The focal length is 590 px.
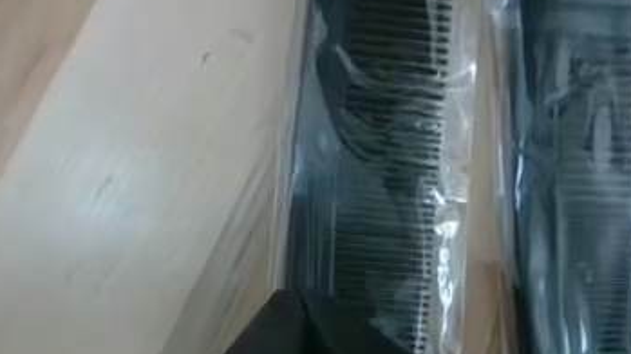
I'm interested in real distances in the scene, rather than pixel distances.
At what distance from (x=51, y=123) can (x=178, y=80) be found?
0.025 m

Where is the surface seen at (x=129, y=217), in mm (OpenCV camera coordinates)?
(-35, 8, 107)

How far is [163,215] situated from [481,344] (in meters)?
0.065

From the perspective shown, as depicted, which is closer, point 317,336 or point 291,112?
point 317,336

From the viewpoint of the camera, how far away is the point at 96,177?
107 millimetres

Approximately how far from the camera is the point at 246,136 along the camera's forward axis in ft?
0.370

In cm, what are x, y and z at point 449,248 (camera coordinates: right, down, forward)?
(2.5, 1.4, 11.4)

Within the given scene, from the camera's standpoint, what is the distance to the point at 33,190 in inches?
4.14

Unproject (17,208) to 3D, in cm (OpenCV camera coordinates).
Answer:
(-5.6, 0.6, 10.4)

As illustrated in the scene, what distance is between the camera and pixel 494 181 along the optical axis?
11.8cm

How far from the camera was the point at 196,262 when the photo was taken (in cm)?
10.8

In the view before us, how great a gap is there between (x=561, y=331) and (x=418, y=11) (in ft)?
0.221

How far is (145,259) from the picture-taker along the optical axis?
4.21 inches

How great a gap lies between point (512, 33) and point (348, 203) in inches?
1.91

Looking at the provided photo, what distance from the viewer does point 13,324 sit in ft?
0.333

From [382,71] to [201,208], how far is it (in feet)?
0.143

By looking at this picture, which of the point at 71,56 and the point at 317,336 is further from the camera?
the point at 71,56

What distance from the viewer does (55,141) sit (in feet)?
0.352

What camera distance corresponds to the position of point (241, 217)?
0.363 ft

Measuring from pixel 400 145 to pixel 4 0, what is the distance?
0.266 ft

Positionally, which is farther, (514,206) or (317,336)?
(514,206)
